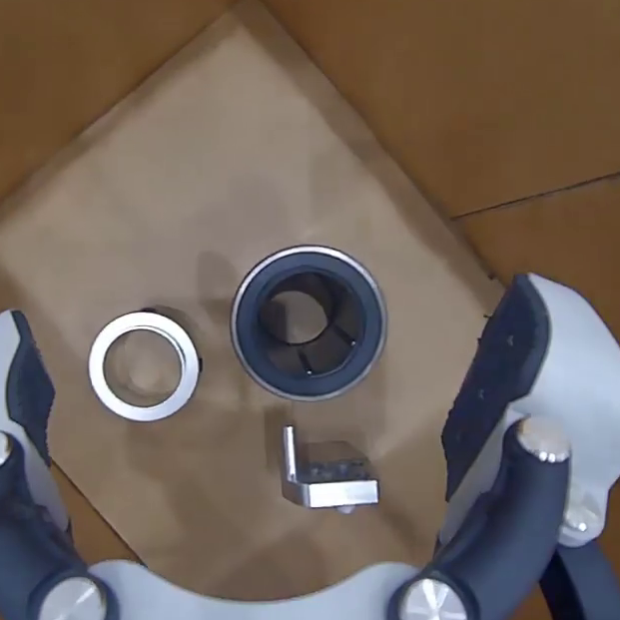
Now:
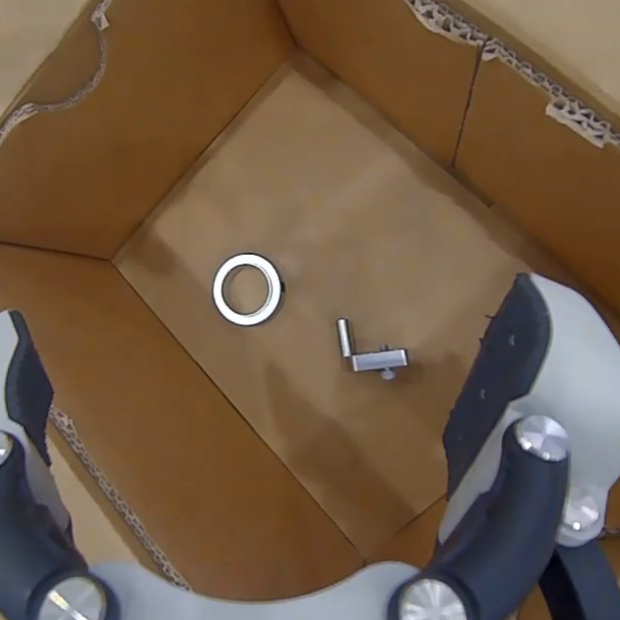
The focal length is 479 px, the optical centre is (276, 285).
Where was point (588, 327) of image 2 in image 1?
on the gripper
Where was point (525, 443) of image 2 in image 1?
on the gripper
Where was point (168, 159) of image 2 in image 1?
[19, 142]
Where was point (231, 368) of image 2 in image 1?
[110, 477]
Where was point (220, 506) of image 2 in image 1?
out of view
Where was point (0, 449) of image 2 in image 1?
on the gripper
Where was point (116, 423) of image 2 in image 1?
out of view
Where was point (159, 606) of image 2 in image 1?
on the gripper
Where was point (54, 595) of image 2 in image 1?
on the gripper
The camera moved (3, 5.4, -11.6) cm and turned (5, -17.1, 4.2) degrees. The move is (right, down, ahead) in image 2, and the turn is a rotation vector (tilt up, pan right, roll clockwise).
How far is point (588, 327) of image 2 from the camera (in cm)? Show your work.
Match in image 1: it moves with the camera, so can't triangulate
Depth by eye ~ 8.3 cm
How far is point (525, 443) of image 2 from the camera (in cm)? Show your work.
Match in image 1: it moves with the camera, so can't triangulate
Depth by eye ~ 7.1 cm
